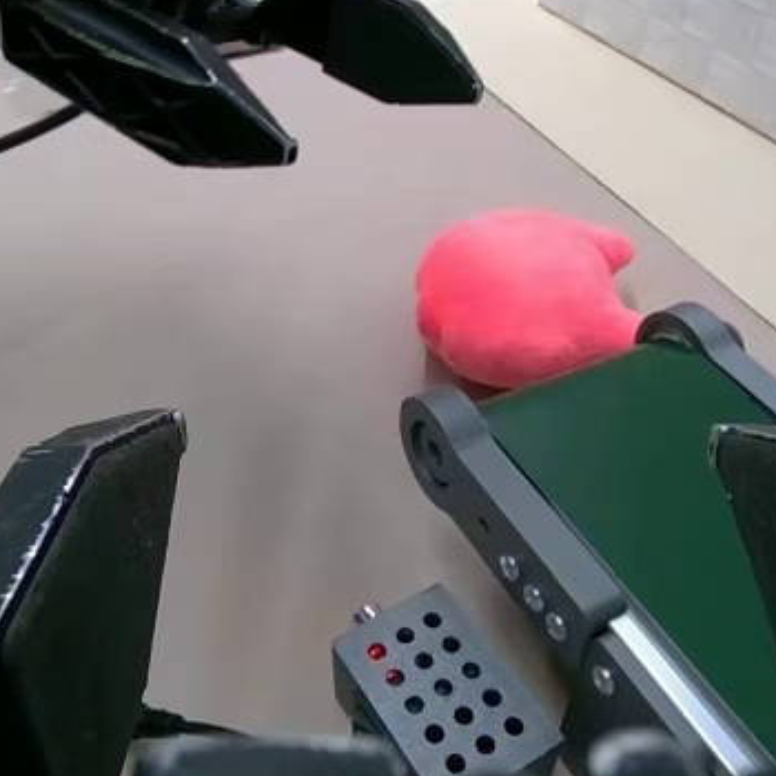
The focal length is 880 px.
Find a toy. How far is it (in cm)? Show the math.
Position in the image: (519, 302)
Edge pixels: (419, 304), (618, 291)
Size in the image = √((618 - 419)² + (304 - 291)²) = 199 px
Actual size ≈ 8.4 cm
Depth = focal length × actual size / size in the image = 880 × 8.4 / 199 = 37.1 cm
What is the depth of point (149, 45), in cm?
17.6
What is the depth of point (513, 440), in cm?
27.0
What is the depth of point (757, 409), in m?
0.28
